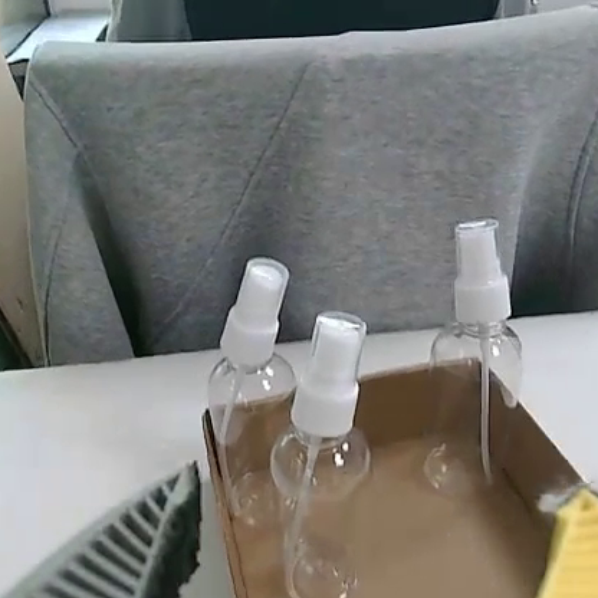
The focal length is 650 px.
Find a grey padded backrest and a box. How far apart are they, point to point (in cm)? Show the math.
Grey padded backrest: at (361, 160), depth ~ 42.4 cm
Box: at (403, 575), depth ~ 32.1 cm
Gap across the image ~ 23.5 cm
Depth gap = 42.4 - 32.1 = 10.3 cm
Total distance = sqrt(gap across the image**2 + depth gap**2) = sqrt(23.5**2 + 10.3**2) = 25.7 cm
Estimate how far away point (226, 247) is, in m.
0.475
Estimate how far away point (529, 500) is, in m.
0.342
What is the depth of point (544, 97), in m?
0.404
